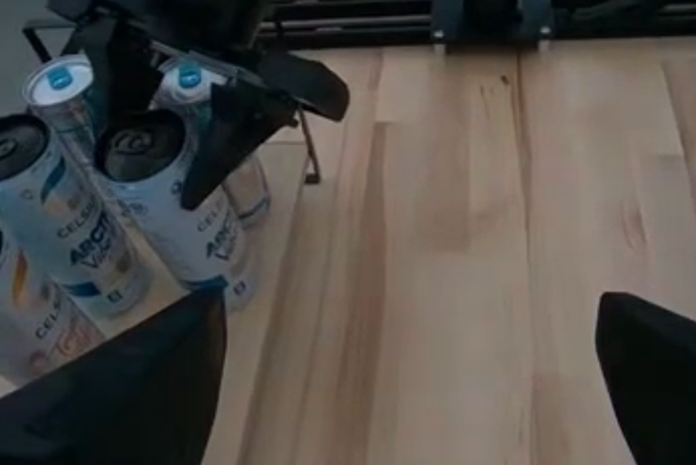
Input: How far are you from the pale can located at (198,244)? Measure from the fingertips. I need it in centimetres. Tell me briefly.
Output: 31.6 centimeters in a straight line.
